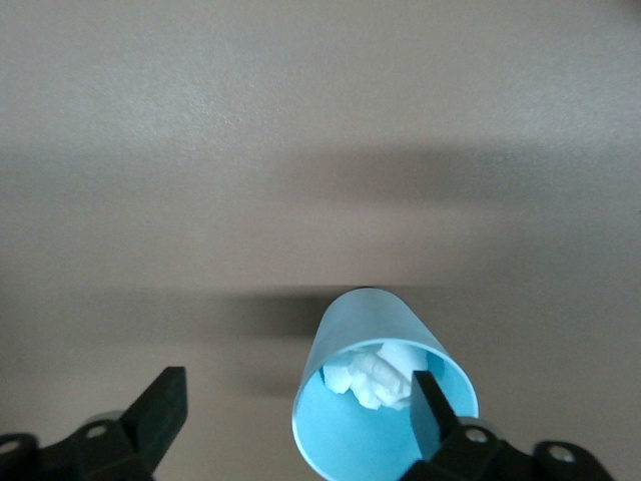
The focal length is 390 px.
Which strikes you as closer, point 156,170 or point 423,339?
point 423,339

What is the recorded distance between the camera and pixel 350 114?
20.9 cm

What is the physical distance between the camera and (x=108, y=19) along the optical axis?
0.197m

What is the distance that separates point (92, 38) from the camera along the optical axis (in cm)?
19.9

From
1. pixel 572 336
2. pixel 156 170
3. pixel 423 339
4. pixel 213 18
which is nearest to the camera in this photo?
pixel 423 339

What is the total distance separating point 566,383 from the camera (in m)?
0.250

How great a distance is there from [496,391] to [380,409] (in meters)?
0.091

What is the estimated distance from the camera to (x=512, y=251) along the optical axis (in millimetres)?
228

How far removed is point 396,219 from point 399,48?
0.090 meters

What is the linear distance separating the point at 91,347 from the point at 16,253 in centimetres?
7.2

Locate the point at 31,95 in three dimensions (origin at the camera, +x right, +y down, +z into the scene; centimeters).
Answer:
(-15.7, -8.0, 20.7)

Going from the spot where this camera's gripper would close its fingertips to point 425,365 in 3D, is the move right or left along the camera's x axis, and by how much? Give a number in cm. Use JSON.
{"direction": "right", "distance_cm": 6.1}

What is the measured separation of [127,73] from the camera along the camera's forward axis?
0.204m

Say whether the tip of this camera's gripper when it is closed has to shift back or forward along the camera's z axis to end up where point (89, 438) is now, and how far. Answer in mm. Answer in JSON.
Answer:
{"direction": "back", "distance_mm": 61}

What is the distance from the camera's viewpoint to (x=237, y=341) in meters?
0.244

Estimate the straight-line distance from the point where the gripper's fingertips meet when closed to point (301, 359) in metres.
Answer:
0.084

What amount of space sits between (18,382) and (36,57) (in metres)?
0.201

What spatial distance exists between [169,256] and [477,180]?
18.3cm

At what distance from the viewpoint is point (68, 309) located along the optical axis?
0.239 m

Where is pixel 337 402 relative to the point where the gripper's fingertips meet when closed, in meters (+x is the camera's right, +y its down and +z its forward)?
(0.018, 0.024, 0.047)

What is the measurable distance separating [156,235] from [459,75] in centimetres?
19.0

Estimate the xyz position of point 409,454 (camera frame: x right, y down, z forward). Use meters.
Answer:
(0.041, 0.102, 0.187)

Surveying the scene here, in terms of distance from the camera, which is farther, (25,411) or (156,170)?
(25,411)

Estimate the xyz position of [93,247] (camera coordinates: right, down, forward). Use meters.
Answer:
(-0.136, 0.001, 0.229)

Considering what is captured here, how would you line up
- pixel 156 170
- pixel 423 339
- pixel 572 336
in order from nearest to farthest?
1. pixel 423 339
2. pixel 156 170
3. pixel 572 336

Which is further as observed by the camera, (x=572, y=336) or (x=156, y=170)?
(x=572, y=336)

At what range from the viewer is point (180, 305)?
0.238 metres
